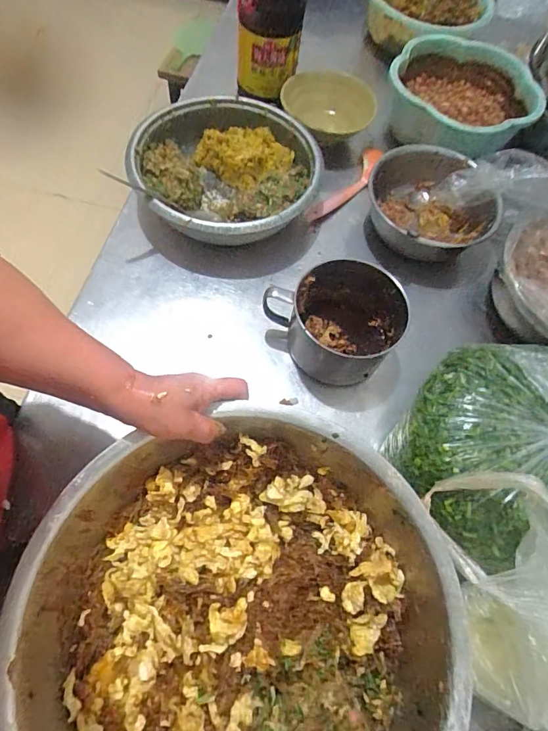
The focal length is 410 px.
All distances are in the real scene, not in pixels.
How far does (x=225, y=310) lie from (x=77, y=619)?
0.405m

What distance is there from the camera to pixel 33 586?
0.339 meters

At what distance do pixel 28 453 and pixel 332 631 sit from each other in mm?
411

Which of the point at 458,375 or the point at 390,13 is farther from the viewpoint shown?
the point at 390,13

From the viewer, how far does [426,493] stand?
0.424m

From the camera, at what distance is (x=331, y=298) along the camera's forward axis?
1.924 ft

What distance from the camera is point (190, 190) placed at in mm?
636

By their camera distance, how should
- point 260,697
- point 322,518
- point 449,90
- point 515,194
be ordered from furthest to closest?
point 449,90 → point 515,194 → point 322,518 → point 260,697

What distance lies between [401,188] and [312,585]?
0.633m

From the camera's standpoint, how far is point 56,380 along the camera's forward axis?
1.114 feet

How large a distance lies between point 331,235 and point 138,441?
465mm

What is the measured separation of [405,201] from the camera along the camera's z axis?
0.711m

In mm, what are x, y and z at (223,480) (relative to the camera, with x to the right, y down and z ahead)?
(-56, 126, 445)

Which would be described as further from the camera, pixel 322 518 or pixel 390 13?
pixel 390 13

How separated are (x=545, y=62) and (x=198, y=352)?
0.862 meters

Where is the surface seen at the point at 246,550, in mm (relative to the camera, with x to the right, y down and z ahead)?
(-28, 189, 416)

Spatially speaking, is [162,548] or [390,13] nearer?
[162,548]

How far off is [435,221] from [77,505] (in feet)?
1.998

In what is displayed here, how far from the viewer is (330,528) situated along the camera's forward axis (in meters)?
0.448

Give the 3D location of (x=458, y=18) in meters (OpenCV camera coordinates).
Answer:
(0.403, -0.760, 0.893)

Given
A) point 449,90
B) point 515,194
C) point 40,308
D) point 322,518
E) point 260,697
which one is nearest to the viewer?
point 40,308

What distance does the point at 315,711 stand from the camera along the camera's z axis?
0.328m

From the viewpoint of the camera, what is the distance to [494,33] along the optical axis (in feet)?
2.863
